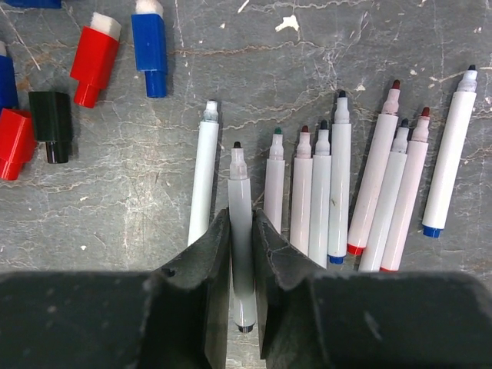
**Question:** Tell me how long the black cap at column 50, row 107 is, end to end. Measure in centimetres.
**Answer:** I make the black cap at column 50, row 107 about 3.3 cm.

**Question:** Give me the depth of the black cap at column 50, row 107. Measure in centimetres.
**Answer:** About 13.5 cm.

